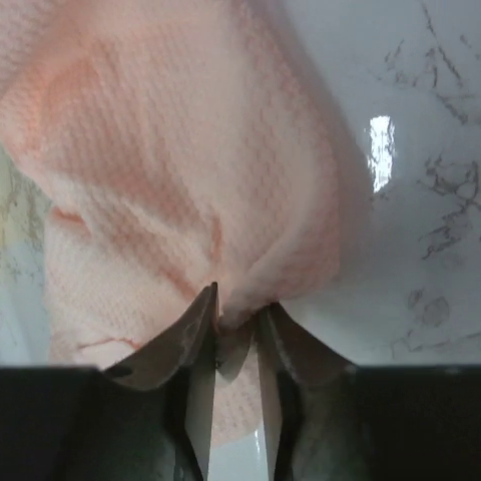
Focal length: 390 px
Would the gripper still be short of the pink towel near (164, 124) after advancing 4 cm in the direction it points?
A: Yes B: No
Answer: A
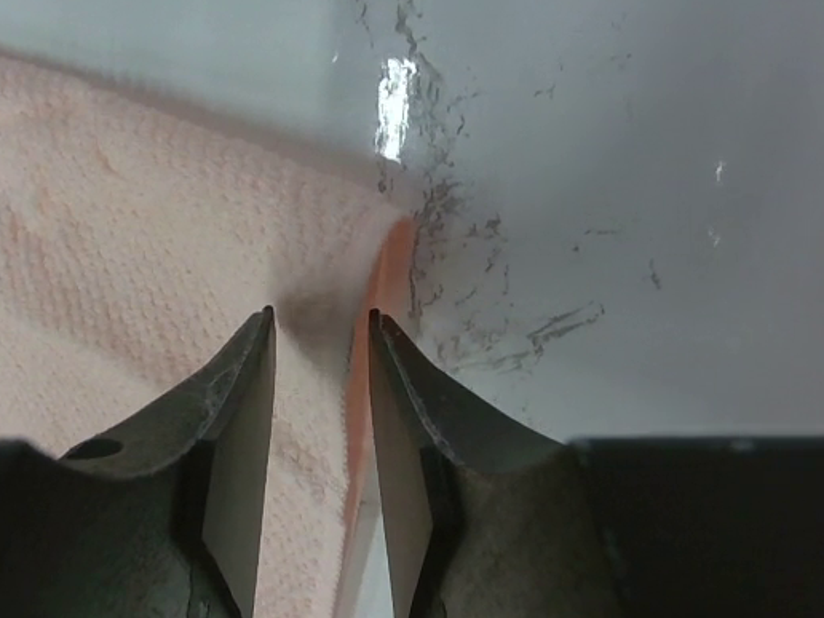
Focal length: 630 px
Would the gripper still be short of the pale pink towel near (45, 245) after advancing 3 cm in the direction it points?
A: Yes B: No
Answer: A
